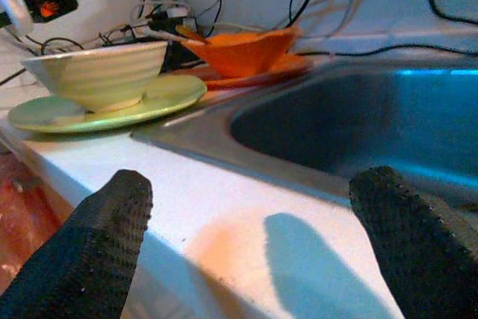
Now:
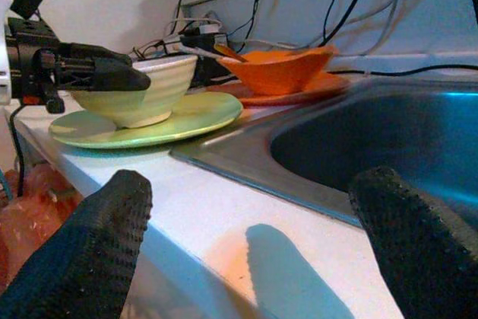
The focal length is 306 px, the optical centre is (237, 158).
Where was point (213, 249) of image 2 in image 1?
[166, 219]
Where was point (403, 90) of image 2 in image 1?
[363, 70]
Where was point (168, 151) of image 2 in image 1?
[130, 133]
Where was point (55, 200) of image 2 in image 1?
[20, 190]
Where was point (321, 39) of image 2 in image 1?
[287, 21]
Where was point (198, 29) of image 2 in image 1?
[166, 12]
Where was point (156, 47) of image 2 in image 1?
[123, 32]
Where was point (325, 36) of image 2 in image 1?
[291, 18]
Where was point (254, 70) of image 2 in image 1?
[219, 53]
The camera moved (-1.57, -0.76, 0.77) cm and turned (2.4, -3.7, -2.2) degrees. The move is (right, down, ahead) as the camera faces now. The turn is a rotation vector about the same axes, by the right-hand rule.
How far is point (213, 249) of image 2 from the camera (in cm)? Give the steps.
Same point in image 1: (166, 219)
Lens distortion: small
Corrected for the turn = (166, 219) rotated by (-2.4, 3.7, 2.2) degrees = (183, 229)
Shift in x = 183 − 213 = -30 px
Pixels from centre = 183 − 237 = -54 px
Depth = (focal length × move right − pixels from centre × move ahead) ÷ shift = (306 × (-1.57) − (-54) × 0.77) ÷ (-30) = (-480.42 − (-41.58)) ÷ (-30) = -438.84 ÷ (-30) = 14.6 cm
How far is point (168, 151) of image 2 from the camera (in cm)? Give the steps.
Same point in image 1: (130, 133)
Lens distortion: small
Corrected for the turn = (130, 133) rotated by (-2.4, 3.7, 2.2) degrees = (153, 143)
Shift in x = 153 − 168 = -15 px
Pixels from centre = 153 − 237 = -84 px
Depth = (focal length × move right − pixels from centre × move ahead) ÷ shift = (306 × (-1.57) − (-84) × 0.77) ÷ (-15) = (-480.42 − (-64.68)) ÷ (-15) = -415.74 ÷ (-15) = 27.7 cm
